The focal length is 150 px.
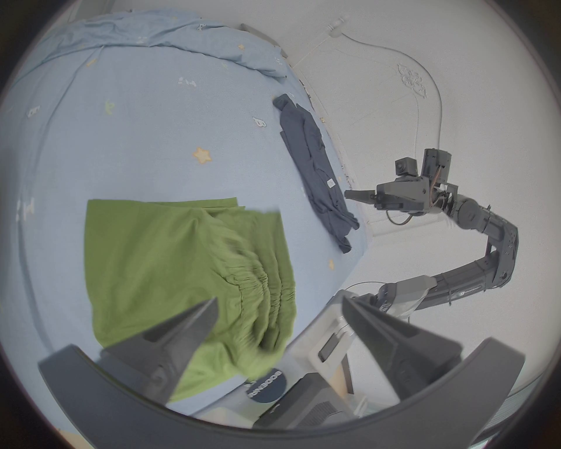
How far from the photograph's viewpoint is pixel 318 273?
0.400 metres

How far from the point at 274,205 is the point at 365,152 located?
25.67 inches

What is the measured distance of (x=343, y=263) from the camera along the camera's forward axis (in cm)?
50.9

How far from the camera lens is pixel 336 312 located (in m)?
0.384

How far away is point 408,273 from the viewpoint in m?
0.627

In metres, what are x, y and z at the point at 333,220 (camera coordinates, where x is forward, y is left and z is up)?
(0.505, -0.184, 0.014)

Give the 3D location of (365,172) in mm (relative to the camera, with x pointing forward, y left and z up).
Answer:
(706, -447, 273)

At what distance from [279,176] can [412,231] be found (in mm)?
699

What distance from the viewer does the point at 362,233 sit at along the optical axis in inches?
27.10

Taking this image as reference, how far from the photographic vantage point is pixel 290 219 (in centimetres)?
37.5

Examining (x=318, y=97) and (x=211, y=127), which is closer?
(x=211, y=127)

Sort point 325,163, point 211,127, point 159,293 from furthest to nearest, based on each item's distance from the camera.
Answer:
1. point 325,163
2. point 211,127
3. point 159,293

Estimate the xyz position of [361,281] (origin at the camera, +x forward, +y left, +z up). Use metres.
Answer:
(0.551, -0.330, -0.230)

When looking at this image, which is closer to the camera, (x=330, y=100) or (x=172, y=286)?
(x=172, y=286)

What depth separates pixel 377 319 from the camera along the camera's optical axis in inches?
2.47

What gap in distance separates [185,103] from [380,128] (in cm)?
81.7

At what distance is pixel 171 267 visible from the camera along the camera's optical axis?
179 millimetres

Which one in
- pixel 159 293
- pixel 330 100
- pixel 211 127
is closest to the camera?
pixel 159 293

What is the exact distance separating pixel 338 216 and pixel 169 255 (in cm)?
51.7

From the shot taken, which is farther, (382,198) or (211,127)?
(211,127)

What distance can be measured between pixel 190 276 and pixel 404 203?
1.134ft

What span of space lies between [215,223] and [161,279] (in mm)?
115

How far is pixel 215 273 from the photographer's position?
0.713 ft
